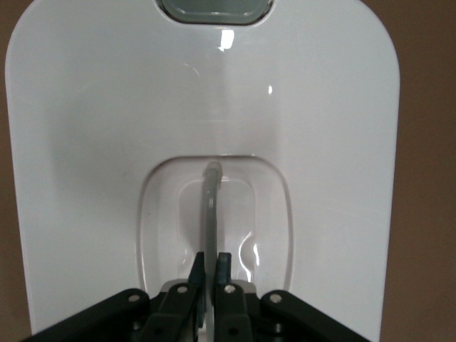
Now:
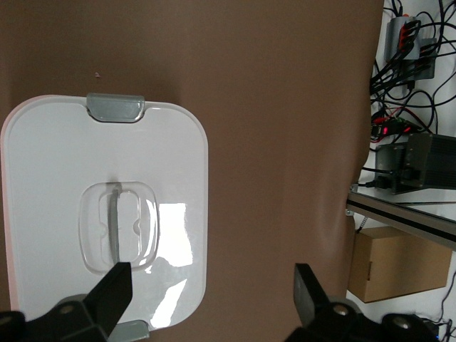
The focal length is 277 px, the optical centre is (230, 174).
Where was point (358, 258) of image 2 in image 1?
out of view
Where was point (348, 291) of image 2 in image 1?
out of view
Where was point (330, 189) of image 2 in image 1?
out of view
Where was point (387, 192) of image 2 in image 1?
out of view
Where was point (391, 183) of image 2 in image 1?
out of view
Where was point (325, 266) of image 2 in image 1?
out of view
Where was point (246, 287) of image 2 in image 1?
out of view
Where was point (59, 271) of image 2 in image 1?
out of view
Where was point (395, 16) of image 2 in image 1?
out of view
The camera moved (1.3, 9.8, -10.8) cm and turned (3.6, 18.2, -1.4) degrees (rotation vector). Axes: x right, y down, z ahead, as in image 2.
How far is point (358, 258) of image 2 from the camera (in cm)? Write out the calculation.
In image 1: out of view, so can't triangulate
Depth by eye ≈ 68.7 cm
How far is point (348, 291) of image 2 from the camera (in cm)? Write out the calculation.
In image 1: out of view, so can't triangulate
Depth by eye ≈ 71.6 cm
